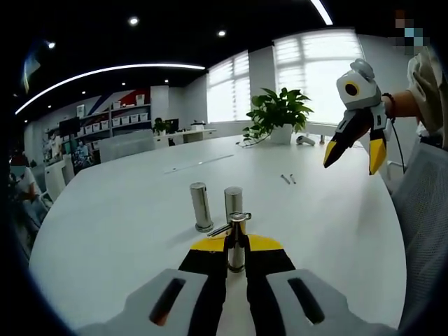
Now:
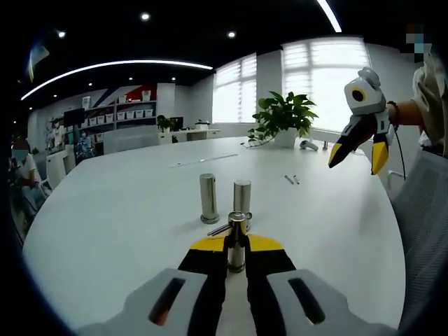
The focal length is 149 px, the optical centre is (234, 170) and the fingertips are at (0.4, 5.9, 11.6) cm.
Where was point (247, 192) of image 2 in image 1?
[239, 201]
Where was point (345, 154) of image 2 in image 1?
[340, 152]
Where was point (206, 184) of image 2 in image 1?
[197, 194]
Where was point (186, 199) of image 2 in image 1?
[181, 206]
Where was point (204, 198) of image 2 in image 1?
[197, 207]
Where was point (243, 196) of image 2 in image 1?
[235, 204]
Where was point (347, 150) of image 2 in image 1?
[343, 147]
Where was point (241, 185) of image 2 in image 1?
[232, 194]
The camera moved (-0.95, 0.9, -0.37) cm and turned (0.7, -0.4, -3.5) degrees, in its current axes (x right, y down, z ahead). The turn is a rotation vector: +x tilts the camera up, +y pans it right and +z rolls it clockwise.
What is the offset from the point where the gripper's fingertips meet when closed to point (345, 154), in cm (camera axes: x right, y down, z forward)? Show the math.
Match in image 1: (340, 152)
Lens distortion: too large to triangulate
Depth ≈ 20.1 cm
Right of the camera ≈ 19.0 cm
Down from the camera ≈ -2.8 cm
From the fingertips = (right, down, depth) - fingertips = (19.0, -2.8, 20.1) - (0.4, 5.9, 11.6) = (18.6, -8.7, 8.5) cm
Would closing now pinch that exact spot? no
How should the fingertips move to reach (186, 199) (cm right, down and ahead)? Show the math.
Match in image 1: (181, 206)
Lens distortion: small
With the camera's turn undone = (181, 206) rotated by (-0.7, 0.4, 3.5) degrees = (180, 205)
Shift in x = 180 - 186 = -6 px, too small to triangulate
Depth ≈ 25.1 cm
Right of the camera ≈ -8.5 cm
Down from the camera ≈ 5.0 cm
From the fingertips = (right, down, depth) - fingertips = (-8.5, 5.0, 25.1) - (0.4, 5.9, 11.6) = (-8.9, -0.9, 13.5) cm
Would closing now pinch that exact spot? no
